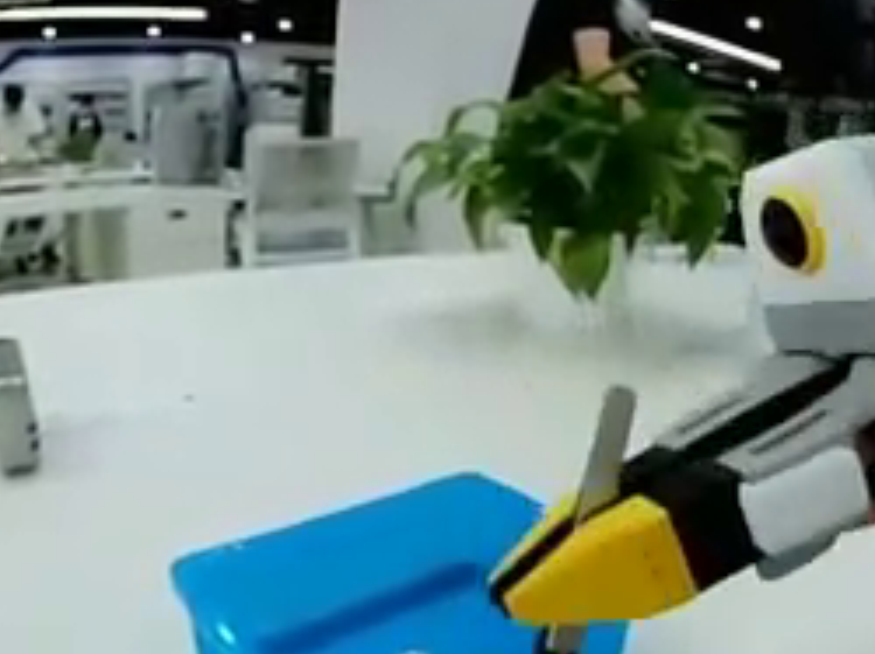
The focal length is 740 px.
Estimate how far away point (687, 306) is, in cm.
107.8
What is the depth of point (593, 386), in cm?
69.2
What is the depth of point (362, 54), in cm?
352.6
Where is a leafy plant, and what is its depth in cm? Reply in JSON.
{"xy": [579, 162], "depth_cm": 70.6}
